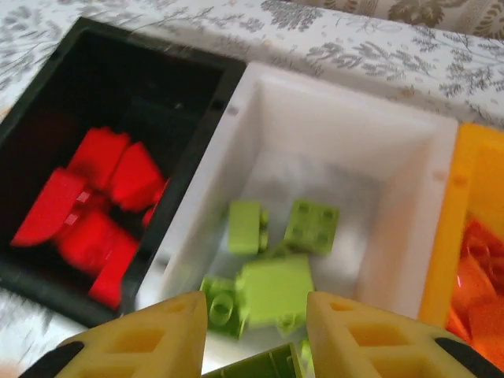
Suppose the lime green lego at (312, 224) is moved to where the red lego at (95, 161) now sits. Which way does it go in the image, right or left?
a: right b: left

b

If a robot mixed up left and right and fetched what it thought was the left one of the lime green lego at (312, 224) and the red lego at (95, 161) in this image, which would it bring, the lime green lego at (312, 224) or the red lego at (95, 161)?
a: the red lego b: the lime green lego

b

